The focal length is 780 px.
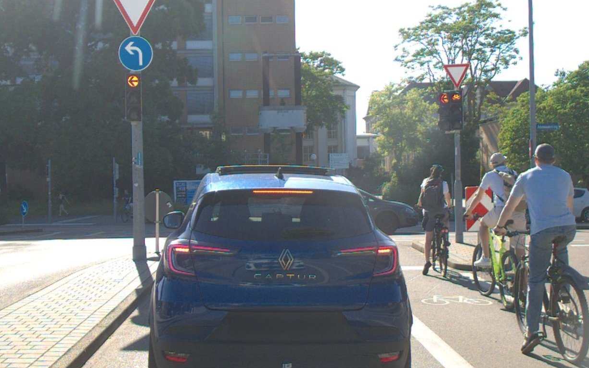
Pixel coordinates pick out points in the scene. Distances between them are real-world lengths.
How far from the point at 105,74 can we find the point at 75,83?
2.02 m

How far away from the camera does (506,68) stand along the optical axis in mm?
69165

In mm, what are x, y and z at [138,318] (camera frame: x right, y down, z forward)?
(-1723, 1422, 8582)

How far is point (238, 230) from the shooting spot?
4940mm

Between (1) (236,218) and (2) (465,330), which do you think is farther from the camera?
(2) (465,330)

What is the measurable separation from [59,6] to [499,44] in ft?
129

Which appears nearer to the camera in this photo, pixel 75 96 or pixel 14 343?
pixel 14 343

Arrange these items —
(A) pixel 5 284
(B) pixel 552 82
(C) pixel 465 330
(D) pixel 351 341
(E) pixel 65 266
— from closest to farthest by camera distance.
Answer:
(D) pixel 351 341, (C) pixel 465 330, (A) pixel 5 284, (E) pixel 65 266, (B) pixel 552 82

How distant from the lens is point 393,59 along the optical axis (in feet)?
225

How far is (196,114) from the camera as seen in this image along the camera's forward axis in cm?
7931

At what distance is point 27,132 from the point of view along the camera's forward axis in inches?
1917

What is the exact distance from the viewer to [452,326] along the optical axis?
8245 millimetres

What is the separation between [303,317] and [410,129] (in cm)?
7245

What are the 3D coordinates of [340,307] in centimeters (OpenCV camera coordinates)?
(28, 73, 485)

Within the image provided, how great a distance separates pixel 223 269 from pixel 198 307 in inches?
10.7

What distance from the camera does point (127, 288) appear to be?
33.1ft

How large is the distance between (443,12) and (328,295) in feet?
212

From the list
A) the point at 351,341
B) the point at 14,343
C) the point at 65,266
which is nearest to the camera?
the point at 351,341

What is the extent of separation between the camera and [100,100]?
167 feet

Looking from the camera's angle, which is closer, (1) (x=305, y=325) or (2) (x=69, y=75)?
(1) (x=305, y=325)

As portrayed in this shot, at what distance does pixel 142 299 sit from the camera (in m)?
9.50

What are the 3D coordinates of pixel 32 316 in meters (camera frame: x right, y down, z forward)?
(-2.70, 1.31, 7.95)

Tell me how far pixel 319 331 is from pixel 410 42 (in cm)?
6973
